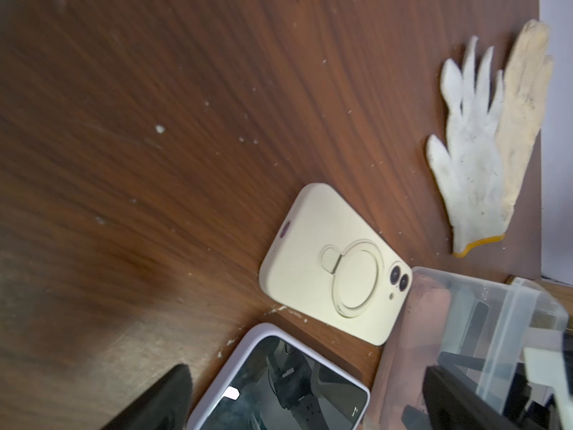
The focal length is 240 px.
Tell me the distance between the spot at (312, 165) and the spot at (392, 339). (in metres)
0.183 meters
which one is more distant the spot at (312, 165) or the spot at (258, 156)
the spot at (312, 165)
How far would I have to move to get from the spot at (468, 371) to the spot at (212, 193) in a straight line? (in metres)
0.216 meters
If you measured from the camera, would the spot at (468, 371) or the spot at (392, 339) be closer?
the spot at (468, 371)
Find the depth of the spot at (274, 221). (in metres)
0.149 meters
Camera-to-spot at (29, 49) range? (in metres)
0.091 meters
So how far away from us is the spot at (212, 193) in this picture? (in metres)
0.127 meters
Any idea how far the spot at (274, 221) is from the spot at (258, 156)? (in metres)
0.037 meters
